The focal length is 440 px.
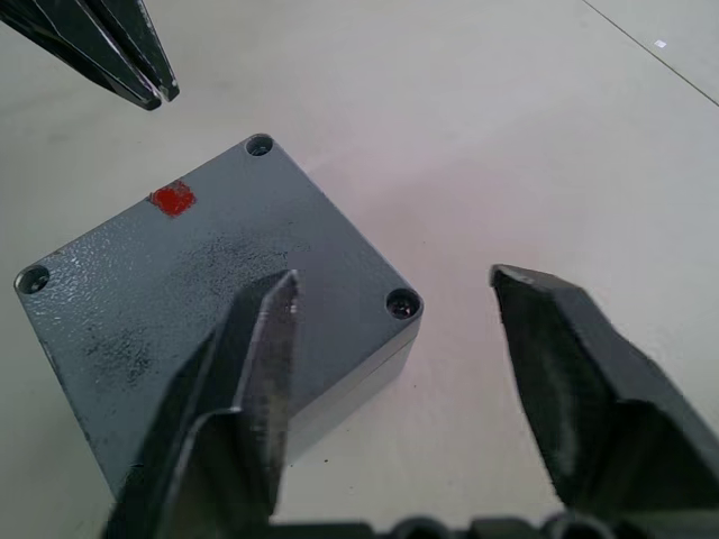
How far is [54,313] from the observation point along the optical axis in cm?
10.9

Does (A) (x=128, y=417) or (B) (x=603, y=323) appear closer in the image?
(B) (x=603, y=323)

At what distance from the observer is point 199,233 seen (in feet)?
0.39

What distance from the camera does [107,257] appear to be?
116mm

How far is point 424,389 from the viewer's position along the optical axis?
150mm

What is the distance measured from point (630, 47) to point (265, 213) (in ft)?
0.77

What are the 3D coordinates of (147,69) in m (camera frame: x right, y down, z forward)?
(-0.046, -0.043, 0.096)

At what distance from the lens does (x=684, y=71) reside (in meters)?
0.23

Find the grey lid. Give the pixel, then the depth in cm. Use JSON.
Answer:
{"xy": [215, 292], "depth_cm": 11.1}

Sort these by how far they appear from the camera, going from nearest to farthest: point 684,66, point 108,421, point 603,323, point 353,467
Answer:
point 603,323, point 108,421, point 353,467, point 684,66

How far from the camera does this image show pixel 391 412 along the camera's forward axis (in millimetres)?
148

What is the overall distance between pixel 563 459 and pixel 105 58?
116 mm

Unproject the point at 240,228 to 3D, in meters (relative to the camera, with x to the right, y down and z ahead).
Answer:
(-0.032, -0.010, 0.120)

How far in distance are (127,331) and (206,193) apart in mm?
43

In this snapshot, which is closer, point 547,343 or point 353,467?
point 547,343

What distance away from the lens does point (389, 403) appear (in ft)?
0.49

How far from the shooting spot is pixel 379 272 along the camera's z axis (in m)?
0.11

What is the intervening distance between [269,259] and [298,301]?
1.5 cm
